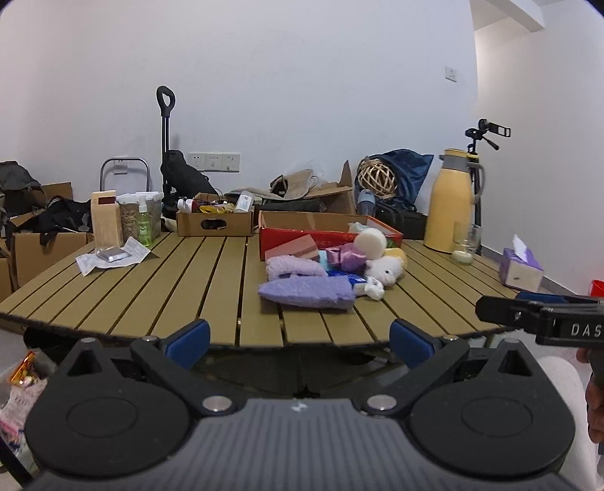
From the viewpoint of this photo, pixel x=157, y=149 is 118.5 cm away.
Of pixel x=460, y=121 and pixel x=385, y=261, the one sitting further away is pixel x=460, y=121.
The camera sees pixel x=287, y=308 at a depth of 40.7 cm.
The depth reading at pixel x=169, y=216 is 87.2 cm.
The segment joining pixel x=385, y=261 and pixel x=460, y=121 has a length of 139.6 cm.
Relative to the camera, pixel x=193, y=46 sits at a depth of 104.7 cm.
